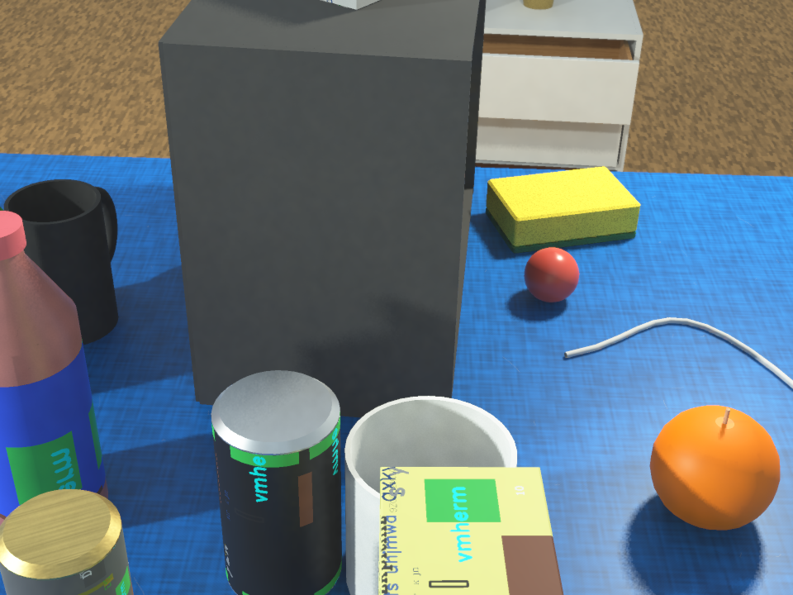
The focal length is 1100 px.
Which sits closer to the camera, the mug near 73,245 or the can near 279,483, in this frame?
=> Of the mug near 73,245 and the can near 279,483, the lower depth value goes to the can.
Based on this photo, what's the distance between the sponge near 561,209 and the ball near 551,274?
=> The actual distance between the sponge near 561,209 and the ball near 551,274 is close to 10 cm.
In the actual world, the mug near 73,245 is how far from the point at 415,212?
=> The mug near 73,245 and the point at 415,212 are 26 cm apart.
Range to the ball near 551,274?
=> The z-distance from the camera to the ball near 551,274 is 84 cm.
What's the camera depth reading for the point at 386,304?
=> As far as I can tell, the point at 386,304 is 69 cm from the camera.
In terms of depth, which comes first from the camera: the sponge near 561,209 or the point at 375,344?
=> Weighing the sponge near 561,209 against the point at 375,344 for camera distance, the nearer is the point at 375,344.
